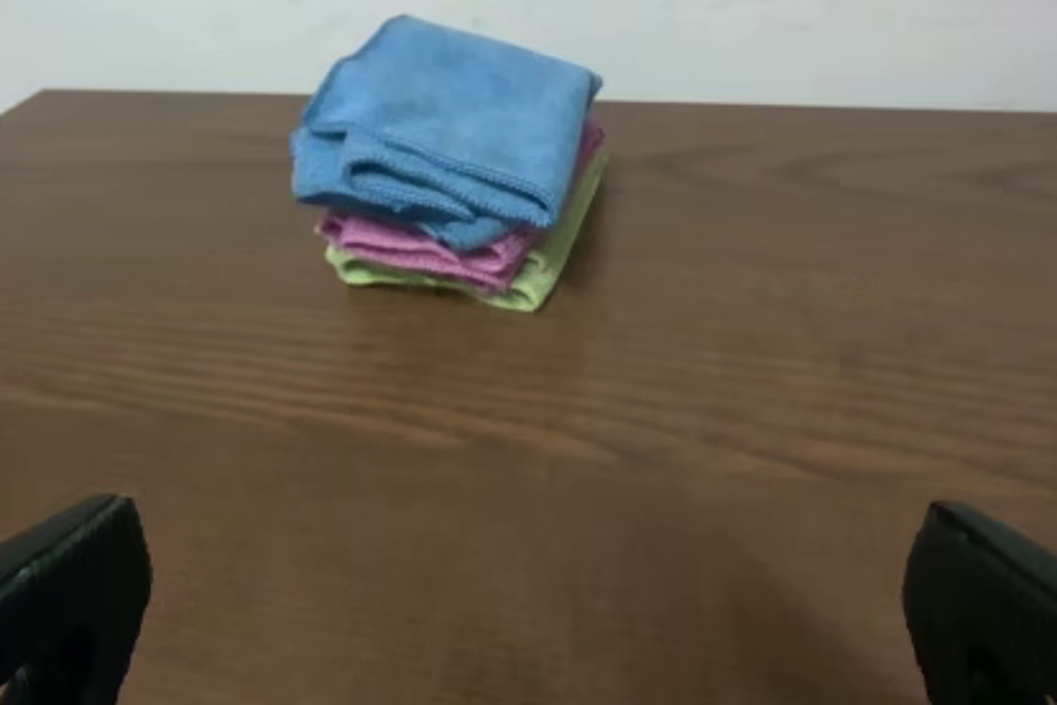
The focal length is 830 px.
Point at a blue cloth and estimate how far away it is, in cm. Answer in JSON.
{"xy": [437, 141], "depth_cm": 37.4}
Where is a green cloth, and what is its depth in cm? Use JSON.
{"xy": [363, 272], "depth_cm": 42.6}
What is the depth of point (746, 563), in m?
0.280
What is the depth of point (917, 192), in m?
0.485
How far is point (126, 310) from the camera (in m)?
0.426
